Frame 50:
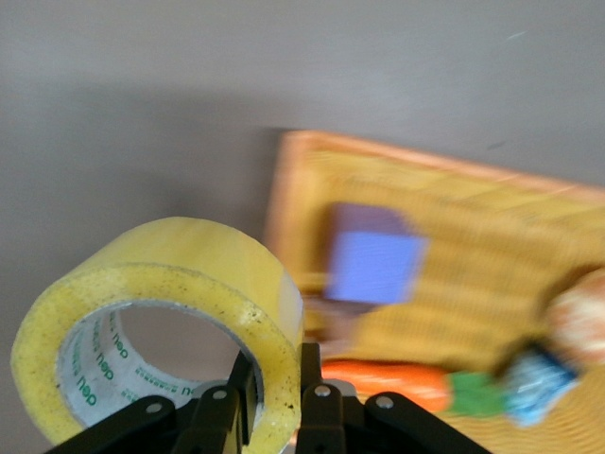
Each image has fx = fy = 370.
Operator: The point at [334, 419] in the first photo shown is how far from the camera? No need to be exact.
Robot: Relative to the camera, the point at [334, 419] in the first photo shown sits at a depth of 4 inches.
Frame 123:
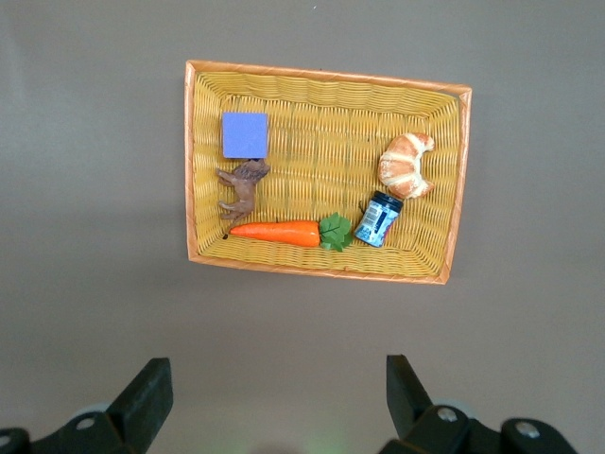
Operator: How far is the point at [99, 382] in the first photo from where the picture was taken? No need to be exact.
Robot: The camera sees the point at [99, 382] in the first photo at a depth of 6 inches.
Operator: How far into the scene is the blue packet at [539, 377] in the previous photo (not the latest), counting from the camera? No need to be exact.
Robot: The scene depth at the blue packet at [539, 377] in the previous photo (not the latest) is 14 inches.
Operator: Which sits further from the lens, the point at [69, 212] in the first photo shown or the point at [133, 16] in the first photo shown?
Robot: Out of the point at [133, 16] in the first photo shown and the point at [69, 212] in the first photo shown, the one further from the camera is the point at [69, 212] in the first photo shown.
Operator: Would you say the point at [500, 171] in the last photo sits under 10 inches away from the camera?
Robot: No
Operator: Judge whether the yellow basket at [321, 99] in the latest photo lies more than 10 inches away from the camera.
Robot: Yes
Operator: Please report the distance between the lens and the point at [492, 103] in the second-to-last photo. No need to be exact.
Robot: The point at [492, 103] in the second-to-last photo has a depth from the camera of 12 inches.
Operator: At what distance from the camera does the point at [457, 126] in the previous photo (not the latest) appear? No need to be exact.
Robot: The point at [457, 126] in the previous photo (not the latest) is at a depth of 12 inches.
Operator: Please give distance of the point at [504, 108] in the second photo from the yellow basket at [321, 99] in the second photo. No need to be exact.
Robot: Straight-line distance, the point at [504, 108] in the second photo to the yellow basket at [321, 99] in the second photo: 11 inches.
